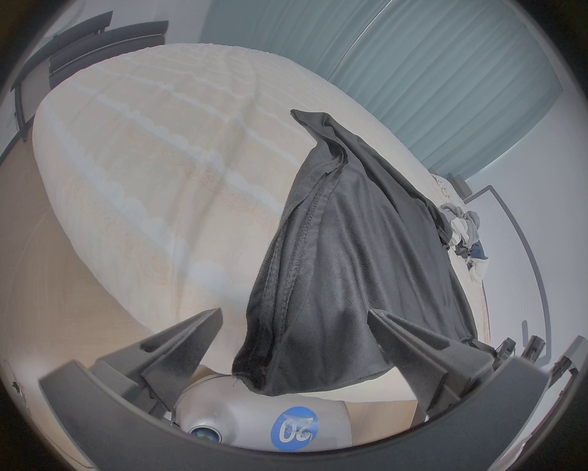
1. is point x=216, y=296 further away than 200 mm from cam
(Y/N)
N
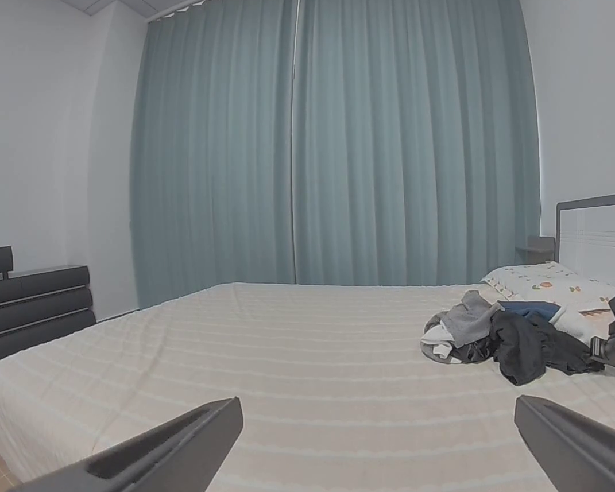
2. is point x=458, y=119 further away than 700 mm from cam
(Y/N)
Y
